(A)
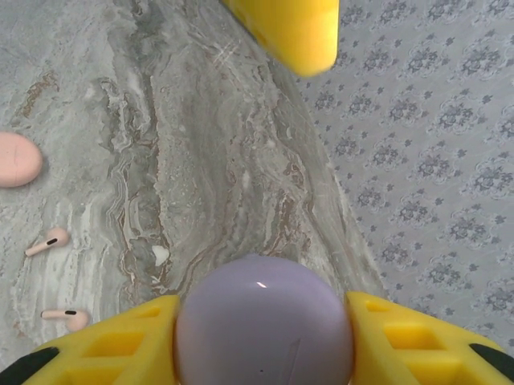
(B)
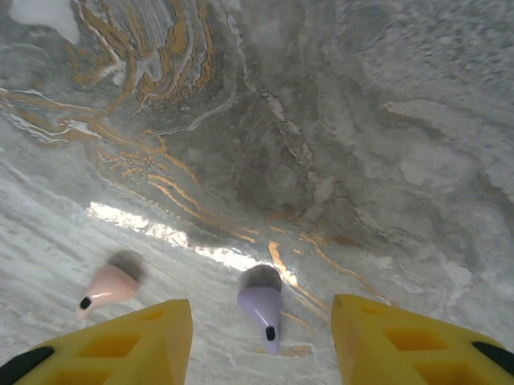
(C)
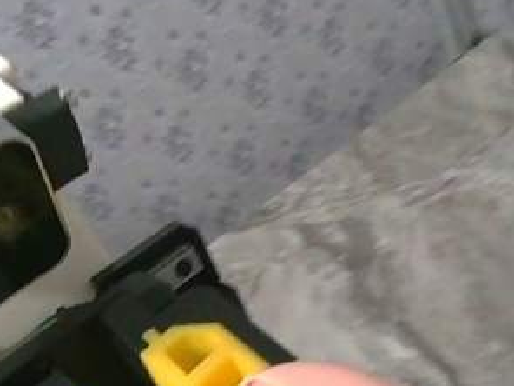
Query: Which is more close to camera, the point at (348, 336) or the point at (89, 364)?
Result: point at (89, 364)
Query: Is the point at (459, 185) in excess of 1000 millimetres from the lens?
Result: No.
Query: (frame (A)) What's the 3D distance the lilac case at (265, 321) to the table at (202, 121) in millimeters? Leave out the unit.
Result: 410
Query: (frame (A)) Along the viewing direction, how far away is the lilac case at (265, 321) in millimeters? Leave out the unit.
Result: 75
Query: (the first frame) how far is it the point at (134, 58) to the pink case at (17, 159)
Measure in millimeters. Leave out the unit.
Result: 227
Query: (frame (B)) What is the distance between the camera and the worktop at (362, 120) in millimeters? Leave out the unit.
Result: 100
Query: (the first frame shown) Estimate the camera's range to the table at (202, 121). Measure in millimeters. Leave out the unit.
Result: 453
